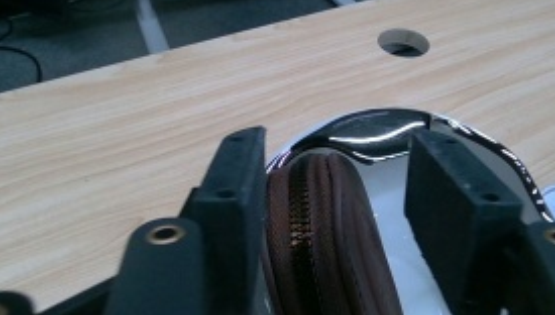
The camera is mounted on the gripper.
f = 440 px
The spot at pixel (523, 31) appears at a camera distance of 43cm.
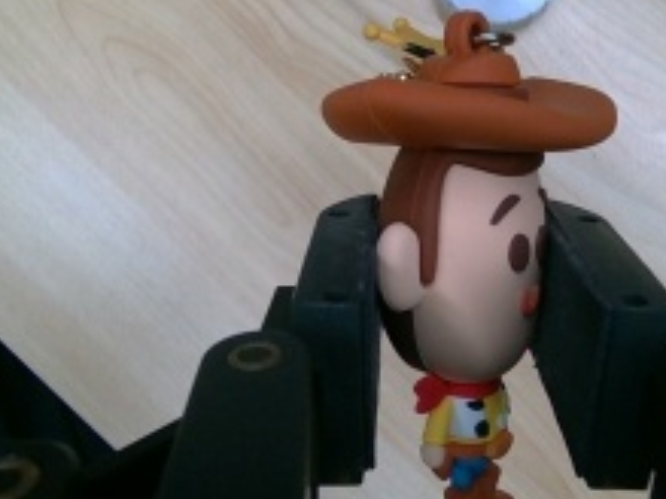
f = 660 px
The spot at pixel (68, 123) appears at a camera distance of 33cm.
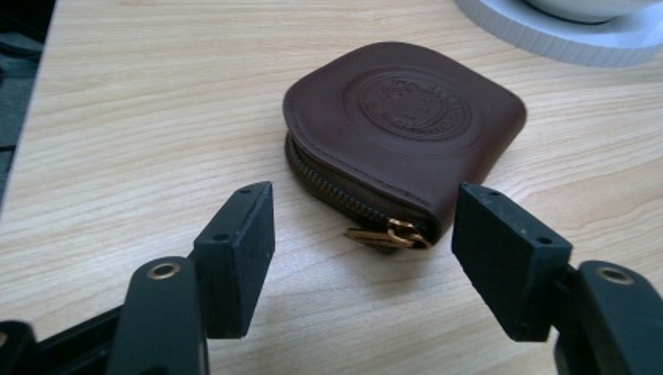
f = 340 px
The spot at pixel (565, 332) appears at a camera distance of 7cm.
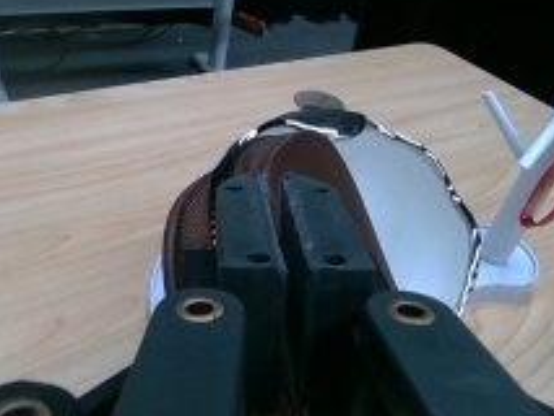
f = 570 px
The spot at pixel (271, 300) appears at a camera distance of 8cm.
